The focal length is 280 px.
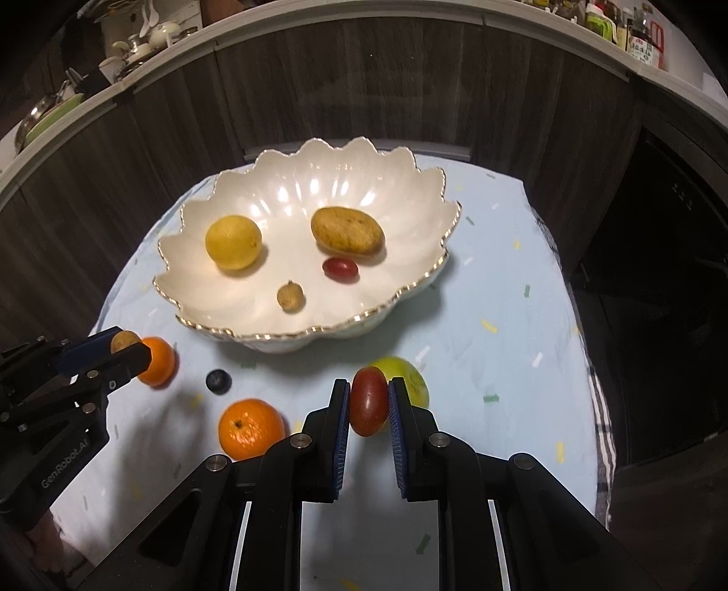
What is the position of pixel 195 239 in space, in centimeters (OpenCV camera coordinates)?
(-18.5, -8.0, 25.5)

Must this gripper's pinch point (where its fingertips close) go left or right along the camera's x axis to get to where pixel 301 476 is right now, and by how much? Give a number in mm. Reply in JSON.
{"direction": "left", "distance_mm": 19}

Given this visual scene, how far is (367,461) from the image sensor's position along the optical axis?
6.65 inches

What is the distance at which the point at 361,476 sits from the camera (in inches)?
6.43

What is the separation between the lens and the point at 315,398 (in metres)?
0.197

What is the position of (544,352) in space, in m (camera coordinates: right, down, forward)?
(0.145, 0.032, 0.198)

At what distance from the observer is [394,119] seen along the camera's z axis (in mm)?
509

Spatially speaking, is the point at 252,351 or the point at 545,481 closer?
the point at 545,481

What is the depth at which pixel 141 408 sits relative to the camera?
0.614ft

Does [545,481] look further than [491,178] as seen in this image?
No

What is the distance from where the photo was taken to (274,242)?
288mm

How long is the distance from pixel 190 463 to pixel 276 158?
342mm

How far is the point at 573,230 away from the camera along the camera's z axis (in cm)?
61.8

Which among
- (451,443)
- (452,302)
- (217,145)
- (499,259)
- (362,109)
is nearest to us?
(451,443)

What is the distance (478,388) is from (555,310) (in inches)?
4.31

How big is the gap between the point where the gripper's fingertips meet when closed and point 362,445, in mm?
70

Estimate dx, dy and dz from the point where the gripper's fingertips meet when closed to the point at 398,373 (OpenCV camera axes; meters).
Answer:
(0.017, -0.002, 0.032)

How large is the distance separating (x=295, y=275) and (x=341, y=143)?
487 millimetres

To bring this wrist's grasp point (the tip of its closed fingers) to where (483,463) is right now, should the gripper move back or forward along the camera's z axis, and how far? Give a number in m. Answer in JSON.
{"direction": "back", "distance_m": 0.064}

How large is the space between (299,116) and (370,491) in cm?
70.2

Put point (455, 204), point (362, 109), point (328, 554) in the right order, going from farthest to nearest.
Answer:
point (362, 109)
point (455, 204)
point (328, 554)

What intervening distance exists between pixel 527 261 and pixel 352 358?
198 millimetres

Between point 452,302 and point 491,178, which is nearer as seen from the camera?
point 452,302

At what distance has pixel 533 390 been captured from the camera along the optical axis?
0.183 m

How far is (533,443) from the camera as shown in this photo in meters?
0.160

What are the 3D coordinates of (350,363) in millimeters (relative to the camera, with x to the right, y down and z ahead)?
(-14, 38, 212)
